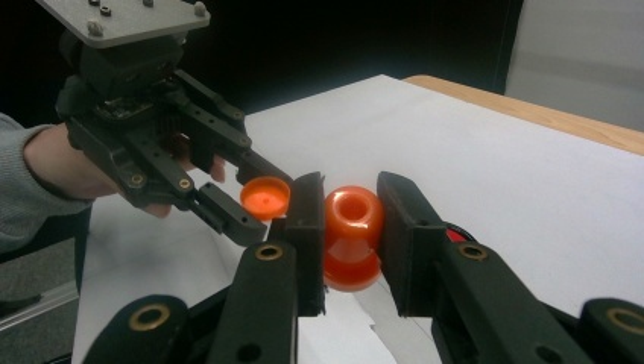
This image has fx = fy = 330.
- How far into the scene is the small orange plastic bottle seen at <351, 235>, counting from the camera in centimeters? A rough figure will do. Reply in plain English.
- The depth is 9 cm.
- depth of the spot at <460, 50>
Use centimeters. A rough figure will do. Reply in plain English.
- Its depth is about 116 cm.
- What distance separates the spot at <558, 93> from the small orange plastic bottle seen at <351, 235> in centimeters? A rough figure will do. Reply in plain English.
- ~174 cm
